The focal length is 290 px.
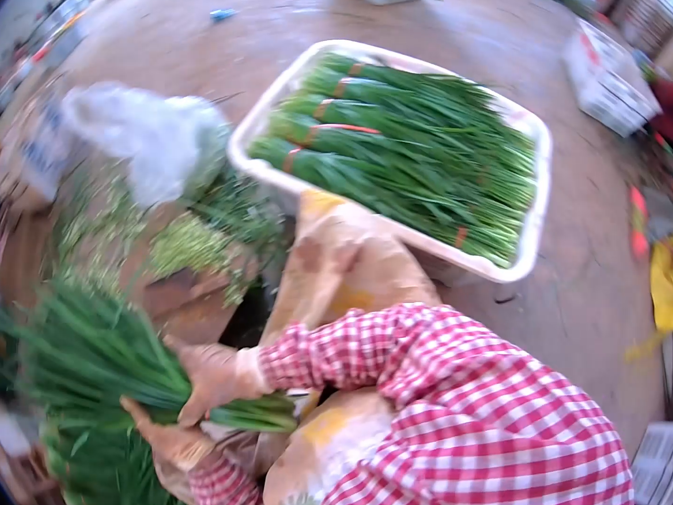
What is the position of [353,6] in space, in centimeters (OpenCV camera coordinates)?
(4.0, -137.8, 119.4)

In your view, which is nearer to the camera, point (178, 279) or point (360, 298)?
point (360, 298)

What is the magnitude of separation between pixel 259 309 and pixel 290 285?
354mm

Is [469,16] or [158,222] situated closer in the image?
[158,222]

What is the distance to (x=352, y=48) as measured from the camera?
0.665 meters

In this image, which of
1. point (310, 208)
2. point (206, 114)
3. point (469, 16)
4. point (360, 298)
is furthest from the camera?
point (469, 16)

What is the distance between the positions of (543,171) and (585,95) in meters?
1.178

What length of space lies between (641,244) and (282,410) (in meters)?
1.450

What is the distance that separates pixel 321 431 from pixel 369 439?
5.6 cm

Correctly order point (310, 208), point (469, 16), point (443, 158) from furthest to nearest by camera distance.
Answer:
1. point (469, 16)
2. point (443, 158)
3. point (310, 208)

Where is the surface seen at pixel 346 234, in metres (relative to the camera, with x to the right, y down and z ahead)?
(0.015, -0.028, 0.441)

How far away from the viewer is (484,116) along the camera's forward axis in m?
0.571

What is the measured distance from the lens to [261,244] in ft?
2.867

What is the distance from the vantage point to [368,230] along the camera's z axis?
1.427 ft

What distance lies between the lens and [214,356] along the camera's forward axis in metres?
0.304

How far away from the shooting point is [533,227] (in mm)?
488

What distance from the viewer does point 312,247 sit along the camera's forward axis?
1.585 feet

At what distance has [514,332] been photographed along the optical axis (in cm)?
73.3

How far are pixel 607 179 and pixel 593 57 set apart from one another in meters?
0.670

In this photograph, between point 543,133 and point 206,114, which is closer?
point 543,133

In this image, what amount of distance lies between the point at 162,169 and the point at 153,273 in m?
0.298

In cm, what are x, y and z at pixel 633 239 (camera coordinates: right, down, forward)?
(125.3, -4.6, 73.9)

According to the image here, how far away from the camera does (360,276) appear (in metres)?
0.432
